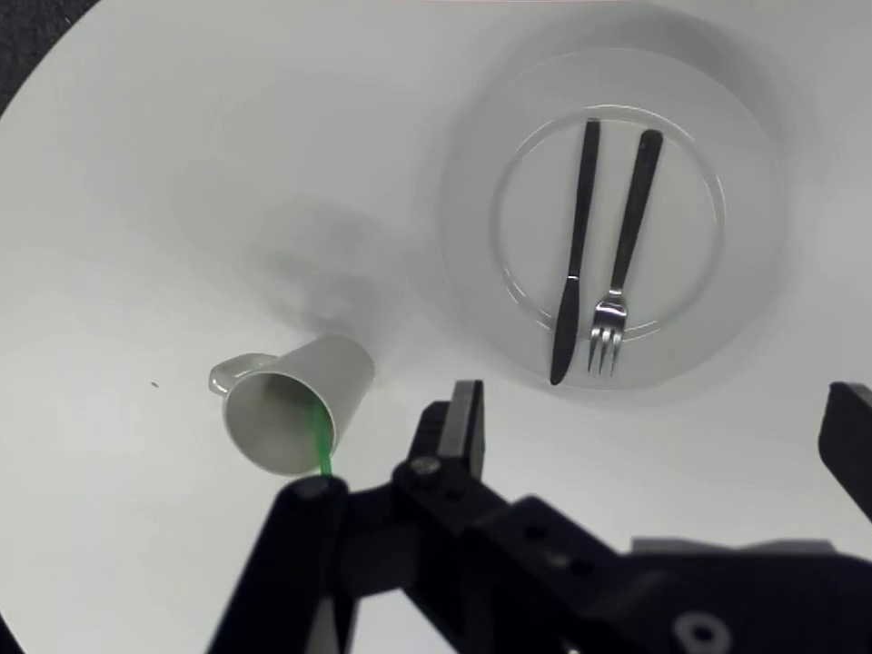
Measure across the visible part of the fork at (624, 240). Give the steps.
Actual size: about 19.0 cm
Endpoints: (598, 374), (647, 130)
Apparent size = sqrt((647 - 598)^2 + (374 - 130)^2) = 249 px
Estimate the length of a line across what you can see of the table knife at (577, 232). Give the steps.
Actual size: about 20.0 cm
Endpoints: (560, 381), (590, 120)
Apparent size = sqrt((590 - 560)^2 + (381 - 120)^2) = 263 px
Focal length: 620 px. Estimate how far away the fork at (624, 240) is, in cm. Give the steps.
Distance = focal length * actual size / apparent size = 620 * 19.0 / 249 = 47.3 cm
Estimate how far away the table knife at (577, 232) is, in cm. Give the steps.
Distance = focal length * actual size / apparent size = 620 * 20.0 / 263 = 47.1 cm
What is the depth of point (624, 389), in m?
0.51
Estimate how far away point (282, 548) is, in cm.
9.3
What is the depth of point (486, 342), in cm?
52.6
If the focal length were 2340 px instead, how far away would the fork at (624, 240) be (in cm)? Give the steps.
Distance = focal length * actual size / apparent size = 2340 * 19.0 / 249 = 178.6 cm
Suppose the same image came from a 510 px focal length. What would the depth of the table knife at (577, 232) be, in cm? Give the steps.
Distance = focal length * actual size / apparent size = 510 * 20.0 / 263 = 38.8 cm
